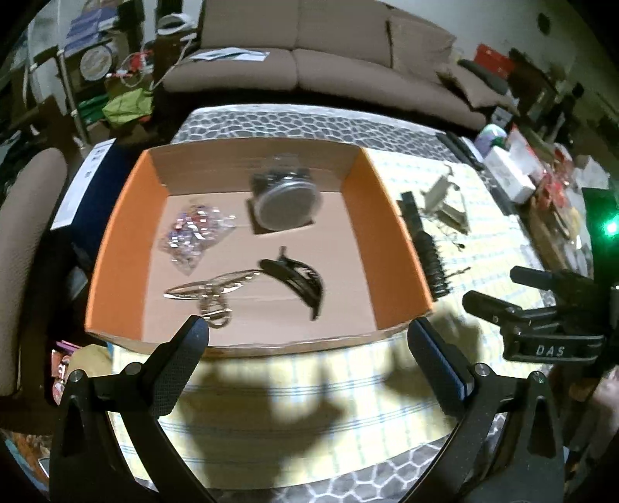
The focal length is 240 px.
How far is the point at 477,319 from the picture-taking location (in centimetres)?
28.7

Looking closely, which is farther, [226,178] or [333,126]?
[333,126]

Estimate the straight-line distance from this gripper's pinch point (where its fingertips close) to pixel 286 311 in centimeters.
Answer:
13.3

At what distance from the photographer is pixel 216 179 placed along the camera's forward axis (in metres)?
0.315

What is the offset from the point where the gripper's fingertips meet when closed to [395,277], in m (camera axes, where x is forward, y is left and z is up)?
(0.102, -0.090, 0.005)

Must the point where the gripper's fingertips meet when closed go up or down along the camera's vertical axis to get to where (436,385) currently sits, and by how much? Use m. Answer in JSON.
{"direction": "down", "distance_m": 0.019}

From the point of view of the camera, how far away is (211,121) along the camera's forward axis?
0.455 m

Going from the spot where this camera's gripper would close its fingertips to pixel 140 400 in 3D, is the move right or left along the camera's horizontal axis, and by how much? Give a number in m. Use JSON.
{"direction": "left", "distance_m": 0.052}

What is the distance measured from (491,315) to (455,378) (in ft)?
0.294

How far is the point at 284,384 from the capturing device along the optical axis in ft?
0.705

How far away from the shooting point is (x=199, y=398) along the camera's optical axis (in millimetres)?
190

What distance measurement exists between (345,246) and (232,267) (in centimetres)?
14.9

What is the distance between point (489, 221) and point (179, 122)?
128.4 cm

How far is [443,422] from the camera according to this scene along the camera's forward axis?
19.8 cm

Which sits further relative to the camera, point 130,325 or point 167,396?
point 130,325

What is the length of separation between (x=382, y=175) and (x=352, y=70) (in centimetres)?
87.8

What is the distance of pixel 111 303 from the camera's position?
0.536 feet

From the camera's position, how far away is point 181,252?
0.254m

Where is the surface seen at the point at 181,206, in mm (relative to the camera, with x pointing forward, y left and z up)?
(311, 185, 63)

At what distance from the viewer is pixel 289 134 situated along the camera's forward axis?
45.8cm

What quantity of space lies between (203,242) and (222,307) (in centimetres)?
8.3

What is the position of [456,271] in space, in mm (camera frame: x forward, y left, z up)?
(330, -240, -37)

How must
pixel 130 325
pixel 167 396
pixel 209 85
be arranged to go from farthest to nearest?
1. pixel 209 85
2. pixel 130 325
3. pixel 167 396

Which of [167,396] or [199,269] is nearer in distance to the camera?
[167,396]

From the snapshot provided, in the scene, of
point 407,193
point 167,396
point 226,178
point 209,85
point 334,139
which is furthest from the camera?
point 209,85

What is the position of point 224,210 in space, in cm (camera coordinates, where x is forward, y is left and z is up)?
(31.8, 11.7, 5.4)

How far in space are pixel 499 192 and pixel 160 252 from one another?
0.784 m
